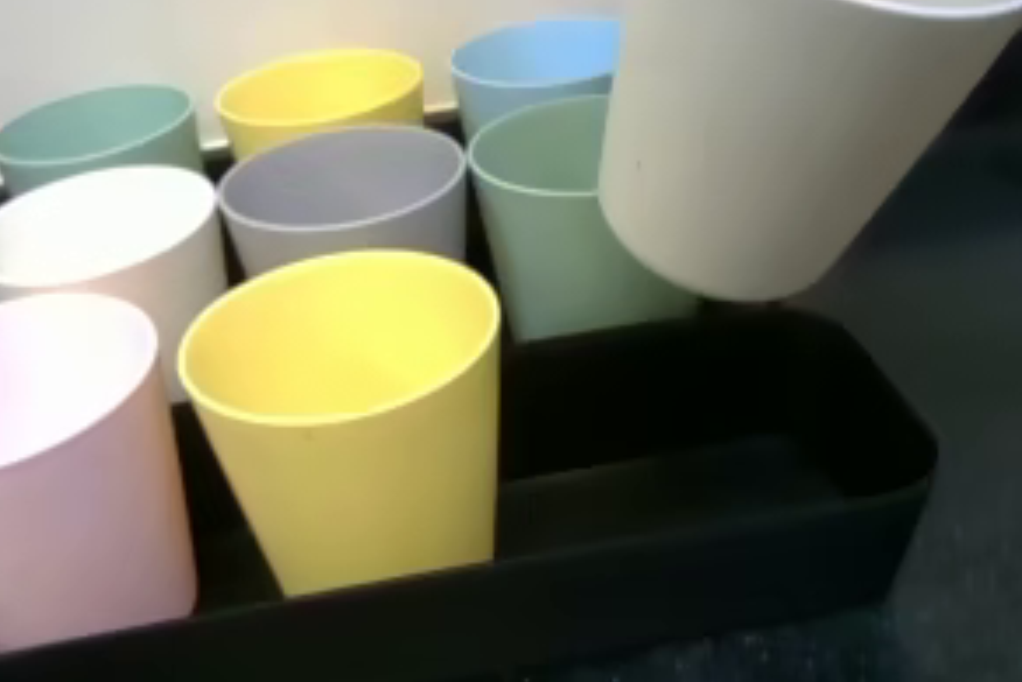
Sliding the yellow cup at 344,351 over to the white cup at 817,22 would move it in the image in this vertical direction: up.
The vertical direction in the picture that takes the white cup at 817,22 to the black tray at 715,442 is down.
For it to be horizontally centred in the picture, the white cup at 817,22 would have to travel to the left.
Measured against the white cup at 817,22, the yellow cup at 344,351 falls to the left in the image.
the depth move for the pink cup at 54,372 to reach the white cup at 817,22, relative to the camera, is closer
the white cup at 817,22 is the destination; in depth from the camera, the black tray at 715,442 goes closer
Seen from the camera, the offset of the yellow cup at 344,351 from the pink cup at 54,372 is 0.07 m right, 0.01 m up and 0.00 m forward.
